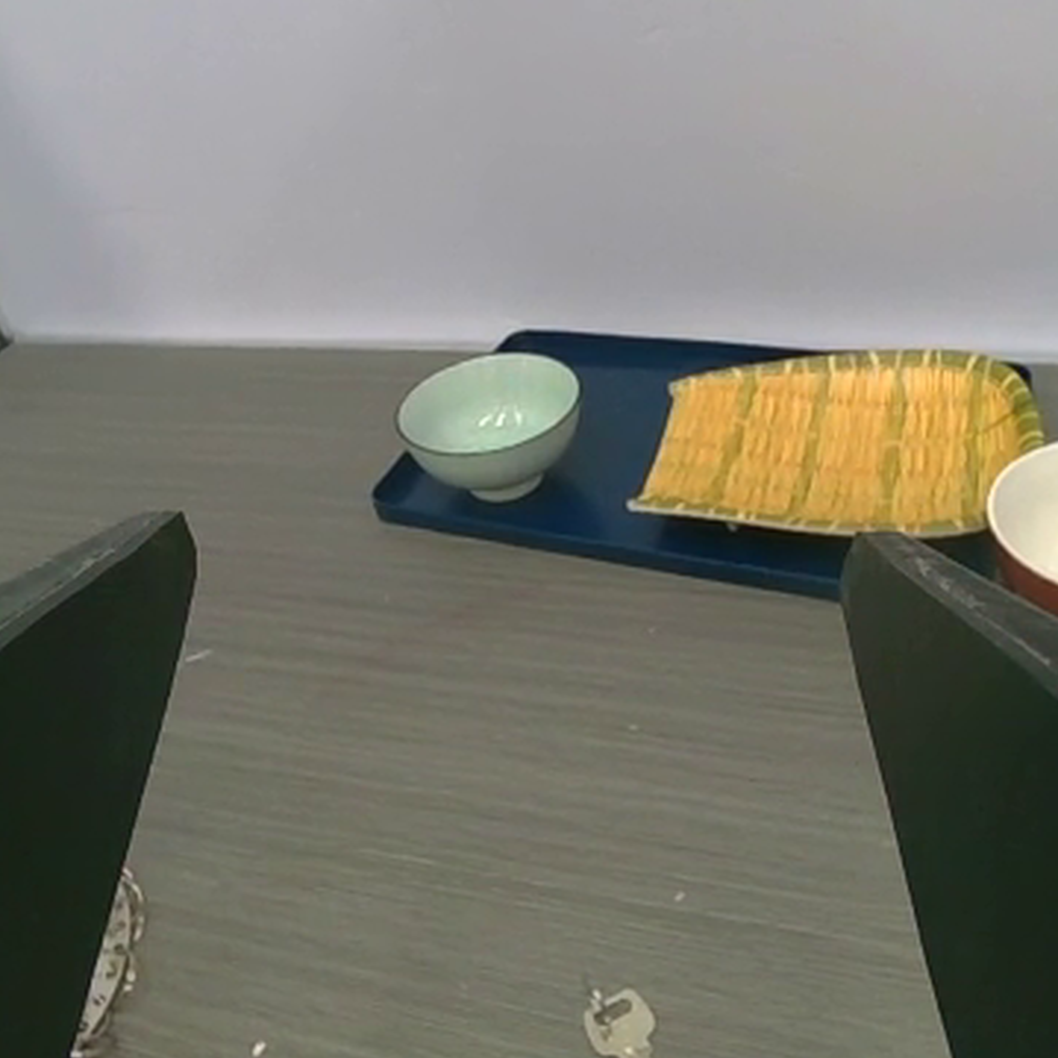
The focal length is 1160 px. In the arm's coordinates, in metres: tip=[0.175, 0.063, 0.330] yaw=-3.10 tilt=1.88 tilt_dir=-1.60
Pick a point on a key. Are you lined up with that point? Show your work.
Key: pixel (618, 1038)
Spot straight below the gripper: below the image
Offset right in the image ≈ -0.029 m
Offset up in the image ≈ 0.115 m
Image right, in the arm's axes = (cos(yaw), sin(yaw)) = (cos(-3.10), sin(-3.10)) = (-0.999, -0.042)
Image up, in the arm's axes = (-sin(yaw), cos(yaw)) = (0.042, -0.999)
Move = offset right × image right + offset up × image up = -0.029 × (-0.999, -0.042) + 0.115 × (0.042, -0.999) = (0.034, -0.114) m
New position = tip + move = (0.175, 0.063) + (0.034, -0.114) = (0.209, -0.051) m
Length of the move = √(0.034² + (-0.114)²) = 0.119 m
Lined up (within 0.02 m)? 0.119 ≥ 0.02, so no
